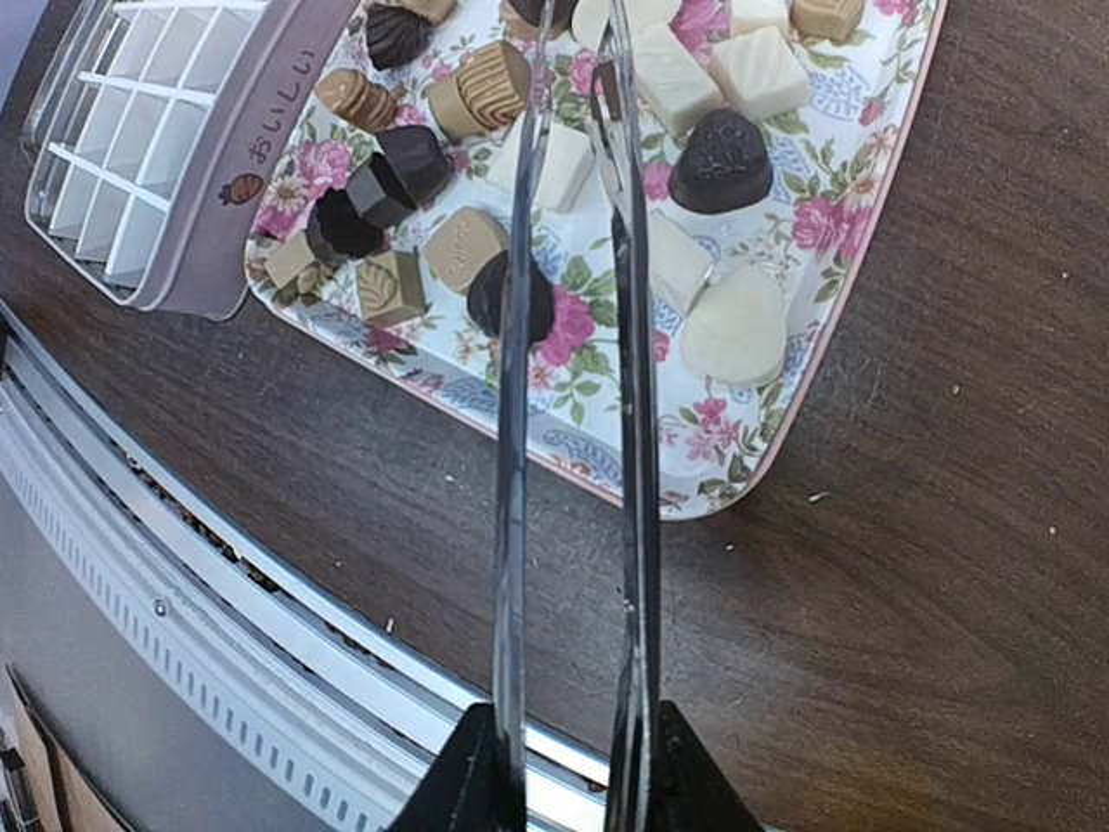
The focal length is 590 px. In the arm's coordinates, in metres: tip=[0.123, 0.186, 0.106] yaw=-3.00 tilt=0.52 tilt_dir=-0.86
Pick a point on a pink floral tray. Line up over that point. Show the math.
Pink floral tray: at (837, 148)
Spot straight below the gripper: (659, 580)
Offset right in the picture ≈ 0.065 m
Offset up in the picture ≈ 0.137 m
Picture right, in the arm's axes = (cos(yaw), sin(yaw)) = (cos(-3.00), sin(-3.00)) = (-0.990, -0.141)
Picture up, in the arm's axes = (-sin(yaw), cos(yaw)) = (0.141, -0.990)
Move = offset right × picture right + offset up × picture up = 0.065 × (-0.990, -0.141) + 0.137 × (0.141, -0.990) = (-0.045, -0.145) m
New position = tip + move = (0.123, 0.186) + (-0.045, -0.145) = (0.078, 0.041) m
Distance to move = √((-0.045)² + (-0.145)²) = 0.152 m
Lined up before the move (within 0.02 m)? 0.152 ≥ 0.02, so no
